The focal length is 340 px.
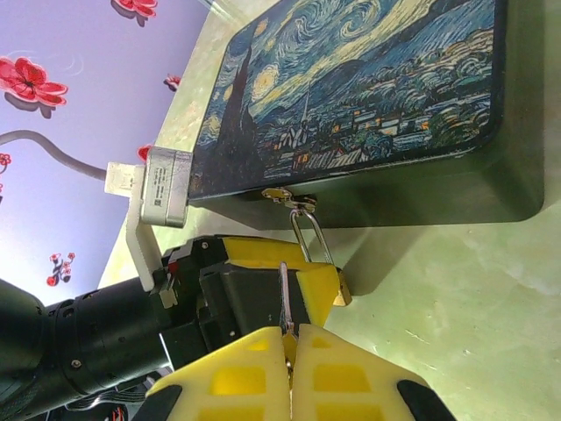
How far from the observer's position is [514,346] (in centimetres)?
16.4

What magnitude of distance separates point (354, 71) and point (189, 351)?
6.64 inches

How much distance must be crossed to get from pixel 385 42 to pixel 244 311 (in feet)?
0.503

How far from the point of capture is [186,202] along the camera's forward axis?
18.3cm

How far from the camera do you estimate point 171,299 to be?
16.8 centimetres

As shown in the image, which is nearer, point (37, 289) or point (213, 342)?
point (213, 342)

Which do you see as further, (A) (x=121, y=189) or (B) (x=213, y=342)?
(A) (x=121, y=189)

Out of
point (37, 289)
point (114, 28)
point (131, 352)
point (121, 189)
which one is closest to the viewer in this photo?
point (131, 352)

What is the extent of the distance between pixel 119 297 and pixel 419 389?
0.173m

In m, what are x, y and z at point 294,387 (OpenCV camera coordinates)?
(0.002, 0.032, 0.062)

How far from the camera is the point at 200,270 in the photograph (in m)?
0.183

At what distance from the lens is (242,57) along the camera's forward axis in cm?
30.0

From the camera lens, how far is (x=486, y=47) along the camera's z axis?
0.132 m

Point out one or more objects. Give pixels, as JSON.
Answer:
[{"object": "thin silvery key", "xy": [283, 295]}, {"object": "padlock", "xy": [344, 295]}]

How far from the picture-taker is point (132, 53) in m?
0.713

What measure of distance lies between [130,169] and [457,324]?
20.5cm

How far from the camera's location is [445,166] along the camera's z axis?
136 mm

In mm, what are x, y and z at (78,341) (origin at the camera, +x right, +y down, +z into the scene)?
(-107, 68, 176)
